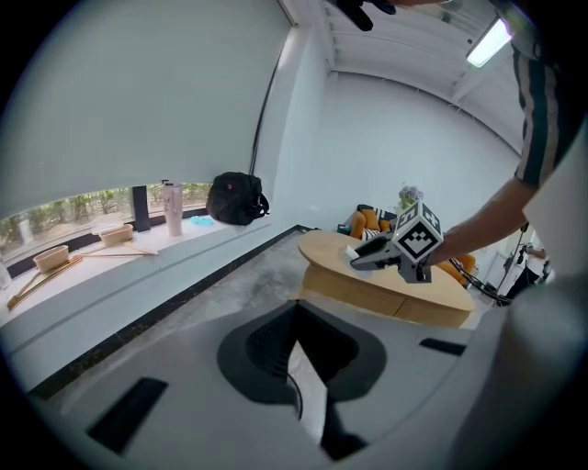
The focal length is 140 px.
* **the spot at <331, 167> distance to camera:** 1.86m
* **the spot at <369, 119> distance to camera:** 1.48m
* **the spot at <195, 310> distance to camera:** 0.61m
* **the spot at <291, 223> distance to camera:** 1.92m
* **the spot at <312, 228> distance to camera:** 2.19m
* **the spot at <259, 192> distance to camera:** 0.85m
